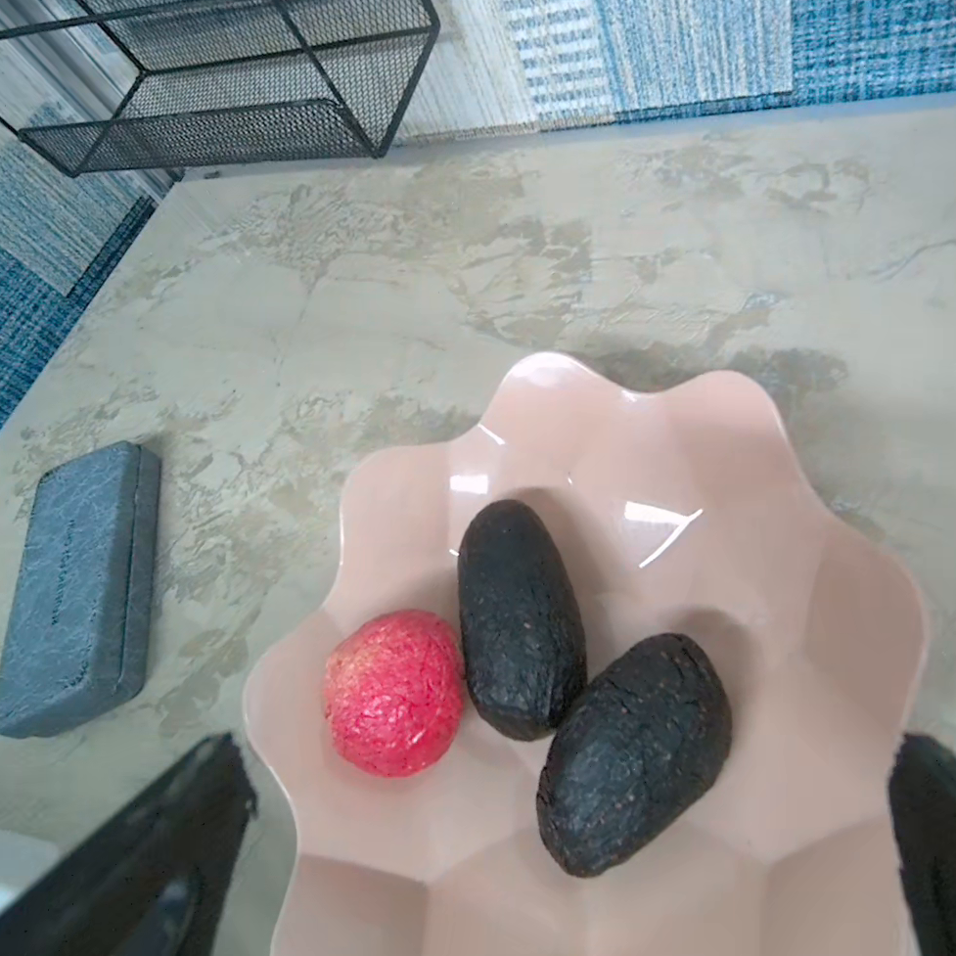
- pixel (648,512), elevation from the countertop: 1.9 centimetres.
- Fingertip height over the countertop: 19.5 centimetres.
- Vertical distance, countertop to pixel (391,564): 4.0 centimetres.
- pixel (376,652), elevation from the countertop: 7.1 centimetres.
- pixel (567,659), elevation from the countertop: 4.8 centimetres.
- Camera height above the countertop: 29.7 centimetres.
